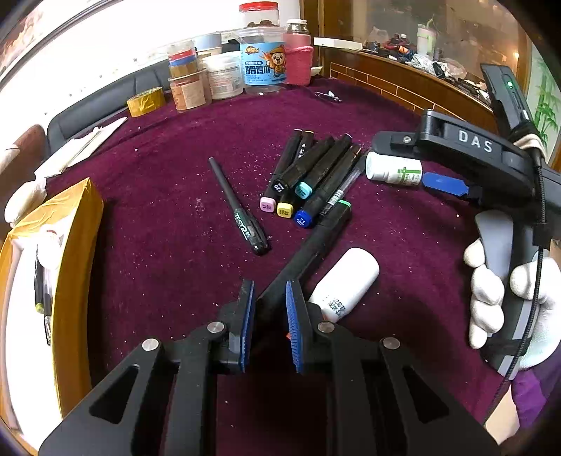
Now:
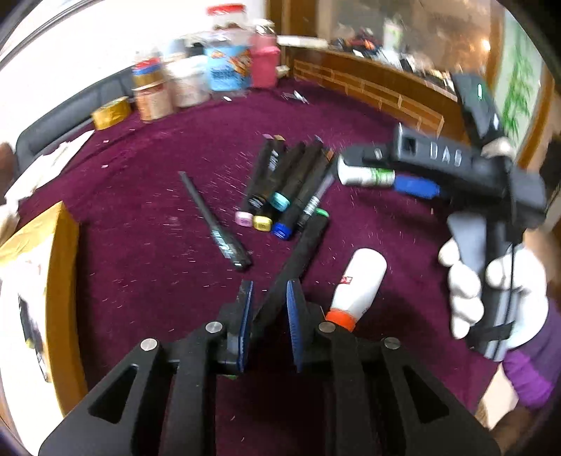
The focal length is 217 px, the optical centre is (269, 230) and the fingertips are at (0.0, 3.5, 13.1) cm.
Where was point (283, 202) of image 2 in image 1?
[307, 190]
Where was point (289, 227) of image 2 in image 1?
[310, 215]
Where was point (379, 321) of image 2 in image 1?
[395, 324]
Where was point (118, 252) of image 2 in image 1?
[140, 229]
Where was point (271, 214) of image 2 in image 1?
[294, 201]
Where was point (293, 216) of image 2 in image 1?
[316, 205]
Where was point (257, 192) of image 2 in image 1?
[281, 178]
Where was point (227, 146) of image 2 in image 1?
[258, 137]
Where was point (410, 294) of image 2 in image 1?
[429, 298]
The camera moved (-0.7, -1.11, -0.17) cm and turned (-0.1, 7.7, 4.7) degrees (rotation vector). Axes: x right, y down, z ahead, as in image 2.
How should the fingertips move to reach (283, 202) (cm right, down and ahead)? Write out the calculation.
Same point in image 1: (307, 190)
Lens distortion: small
With the camera's turn undone = (307, 190) rotated by (0.1, -7.7, -4.7) degrees = (274, 188)
Shift in y = 188 − 202 = -14 px
Pixels from centre = 188 − 230 = -42 px
Depth = (focal length × move down − pixels from centre × move ahead) / shift = (217 × (-1.11) − (-42) × (-0.17)) / (-14) = (-240.87 − 7.14) / (-14) = -248.01 / (-14) = 17.7 cm
Right of the camera = (x − centre x) × depth / focal length = (283 − 269) × 17.7 / 217 = 1.1 cm
Down from the camera = (y − centre y) × depth / focal length = (202 − 230) × 17.7 / 217 = -2.3 cm
Offset = (right, down, depth) − fingertips = (1.1, -2.3, 17.7) − (0.0, 3.5, 13.1) = (1.1, -5.8, 4.6) cm
Between the fingers? no
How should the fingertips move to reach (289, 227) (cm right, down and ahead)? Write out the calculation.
Same point in image 1: (310, 215)
Lens distortion: small
With the camera's turn undone = (310, 215) rotated by (0.1, -7.7, -4.7) degrees = (279, 213)
Shift in y = 213 − 227 = -14 px
Pixels from centre = 213 − 230 = -17 px
Depth = (focal length × move down − pixels from centre × move ahead) / shift = (217 × (-1.11) − (-17) × (-0.17)) / (-14) = (-240.87 − 2.89) / (-14) = -243.76 / (-14) = 17.4 cm
Right of the camera = (x − centre x) × depth / focal length = (289 − 269) × 17.4 / 217 = 1.6 cm
Down from the camera = (y − centre y) × depth / focal length = (227 − 230) × 17.4 / 217 = -0.2 cm
Offset = (right, down, depth) − fingertips = (1.6, -0.2, 17.4) − (0.0, 3.5, 13.1) = (1.6, -3.7, 4.3) cm
Between the fingers? no
